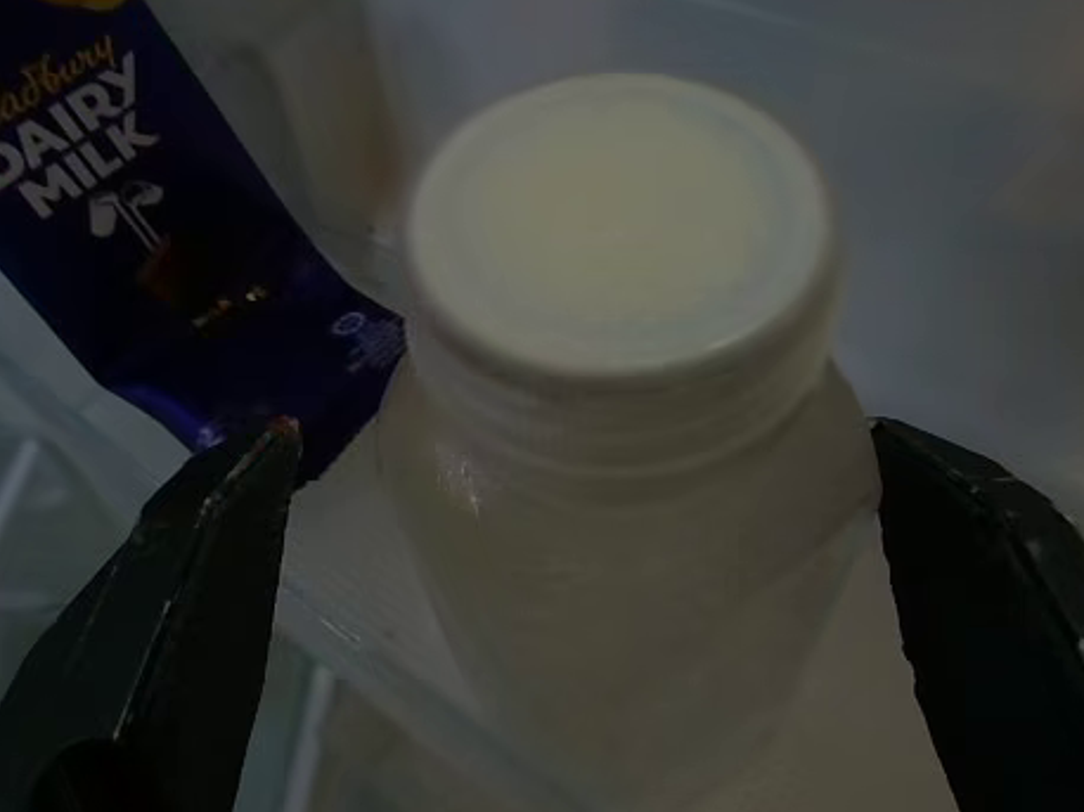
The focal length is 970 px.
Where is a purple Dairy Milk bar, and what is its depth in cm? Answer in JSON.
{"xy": [34, 100], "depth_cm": 15.1}
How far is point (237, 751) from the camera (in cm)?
8.3
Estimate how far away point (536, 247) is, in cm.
8.7
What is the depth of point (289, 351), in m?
0.182
